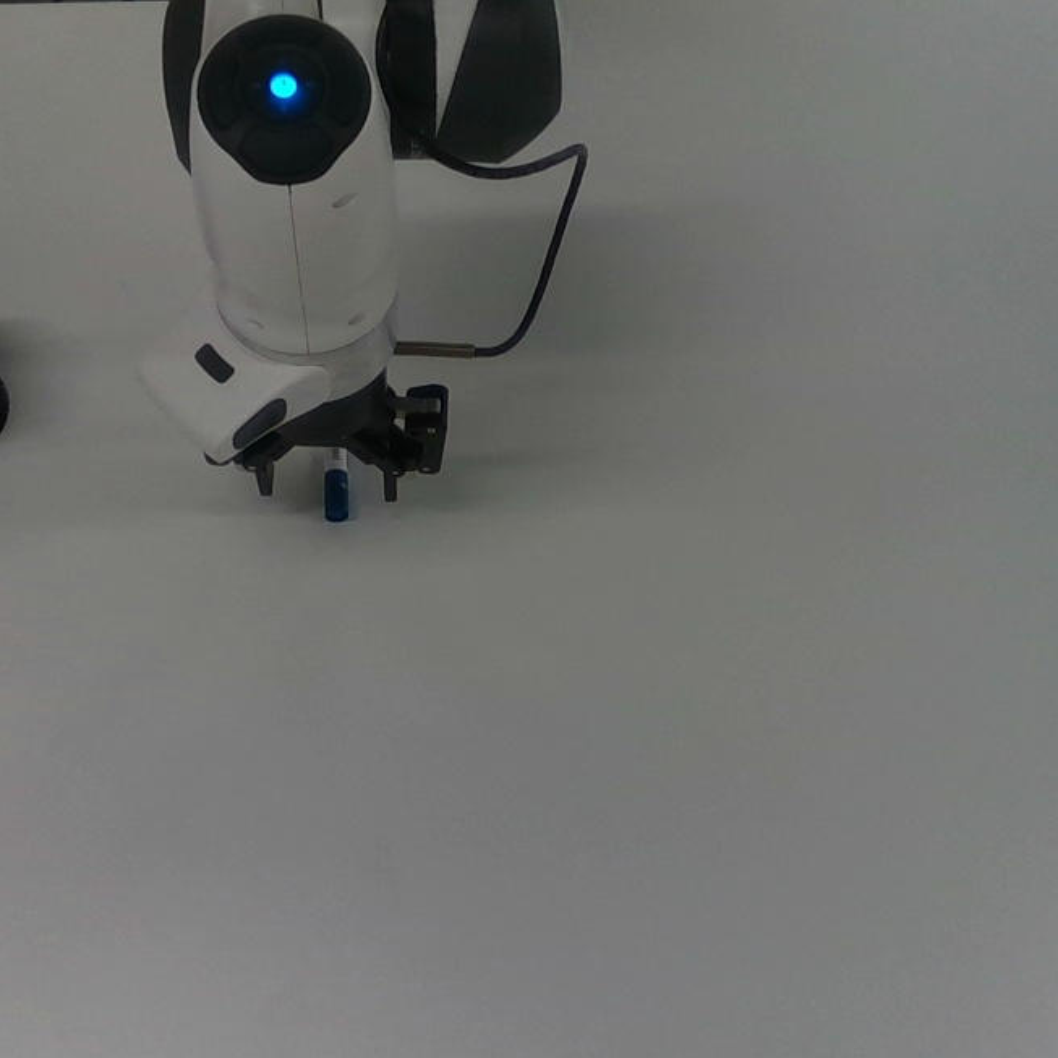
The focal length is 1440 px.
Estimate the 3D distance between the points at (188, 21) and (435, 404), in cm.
24.7
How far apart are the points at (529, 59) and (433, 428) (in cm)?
22.1
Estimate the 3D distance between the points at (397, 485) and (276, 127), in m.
0.337
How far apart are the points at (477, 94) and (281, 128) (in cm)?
11.7
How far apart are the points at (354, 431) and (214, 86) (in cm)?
23.2
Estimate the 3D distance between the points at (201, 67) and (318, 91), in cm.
4.8
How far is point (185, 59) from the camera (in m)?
0.625
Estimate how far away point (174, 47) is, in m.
0.633
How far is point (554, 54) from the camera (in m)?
0.643
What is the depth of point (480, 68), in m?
0.630
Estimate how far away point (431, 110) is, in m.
0.643
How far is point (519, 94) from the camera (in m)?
0.638
